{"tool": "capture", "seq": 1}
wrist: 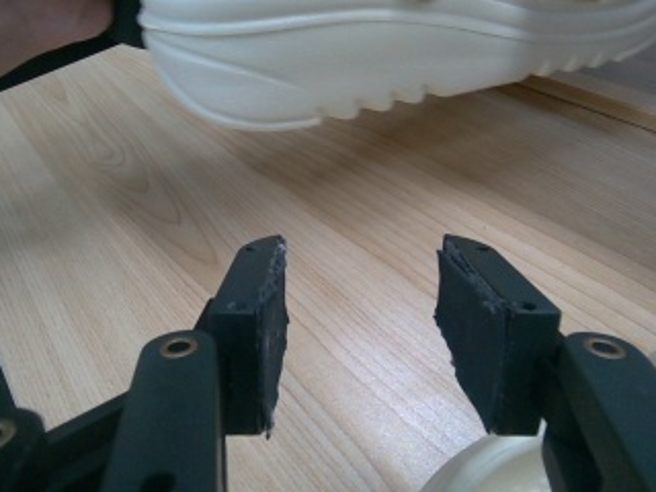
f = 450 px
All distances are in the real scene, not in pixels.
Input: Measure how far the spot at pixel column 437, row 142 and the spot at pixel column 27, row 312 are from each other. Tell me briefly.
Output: It comes to 23.5 cm.
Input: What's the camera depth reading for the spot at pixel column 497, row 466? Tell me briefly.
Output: Close to 8.5 cm.
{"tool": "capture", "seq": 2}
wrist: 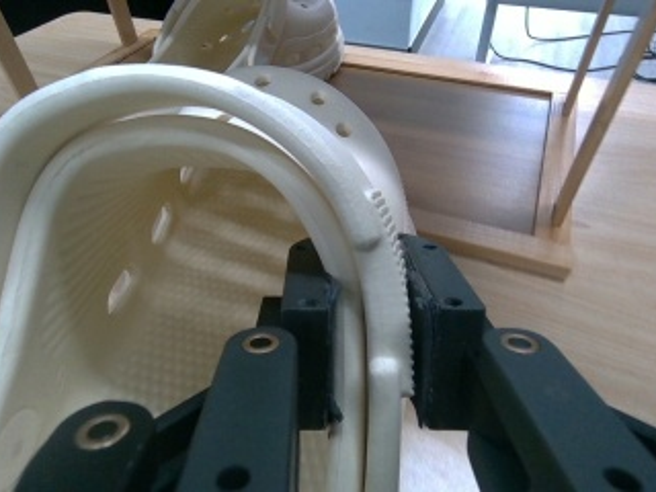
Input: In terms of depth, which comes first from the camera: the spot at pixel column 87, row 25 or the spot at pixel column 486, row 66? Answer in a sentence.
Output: The spot at pixel column 486, row 66 is the nearer one.
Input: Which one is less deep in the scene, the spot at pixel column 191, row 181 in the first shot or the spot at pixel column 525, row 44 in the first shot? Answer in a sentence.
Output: The nearer one is the spot at pixel column 525, row 44 in the first shot.
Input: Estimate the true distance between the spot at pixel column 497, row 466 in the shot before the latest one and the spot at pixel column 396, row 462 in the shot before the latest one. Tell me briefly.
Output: Close to 7.4 cm.
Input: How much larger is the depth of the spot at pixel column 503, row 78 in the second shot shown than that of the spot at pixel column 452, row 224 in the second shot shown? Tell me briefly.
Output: Around 12.8 cm, I think.
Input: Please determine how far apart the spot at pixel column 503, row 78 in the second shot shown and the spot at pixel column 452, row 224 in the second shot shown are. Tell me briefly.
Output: It's about 20.5 cm.
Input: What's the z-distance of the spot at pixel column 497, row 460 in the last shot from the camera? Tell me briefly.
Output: I'd say 6.9 cm.
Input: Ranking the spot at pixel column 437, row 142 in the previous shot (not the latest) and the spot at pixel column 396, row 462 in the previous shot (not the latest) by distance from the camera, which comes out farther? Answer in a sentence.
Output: The spot at pixel column 437, row 142 in the previous shot (not the latest) lies farther out.
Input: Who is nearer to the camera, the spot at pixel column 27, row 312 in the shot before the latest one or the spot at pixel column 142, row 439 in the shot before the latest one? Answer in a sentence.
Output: It looks like the spot at pixel column 142, row 439 in the shot before the latest one is nearer.
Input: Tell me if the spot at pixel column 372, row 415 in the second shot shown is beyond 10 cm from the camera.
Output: No
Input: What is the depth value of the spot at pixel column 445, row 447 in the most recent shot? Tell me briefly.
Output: I'd say 19.2 cm.
